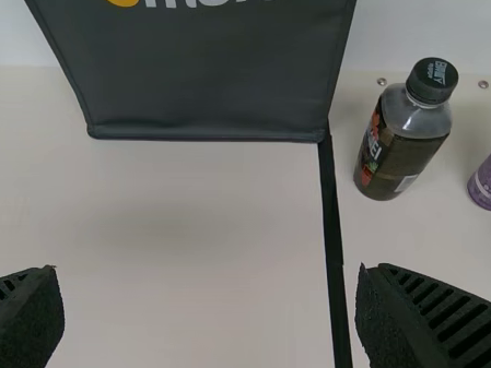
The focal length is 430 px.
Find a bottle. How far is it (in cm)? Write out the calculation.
Pixel: (408, 129)
Endpoints: (373, 114), (442, 143)
Apparent size = √((442 - 373)² + (143 - 114)²) = 75 px
True size ≈ 7.1 cm
Distance from the camera = focal length × true size / apparent size = 430 × 7.1 / 75 = 40.7 cm
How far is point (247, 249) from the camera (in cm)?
48.2
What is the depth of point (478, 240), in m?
0.494
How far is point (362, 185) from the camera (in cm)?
49.8
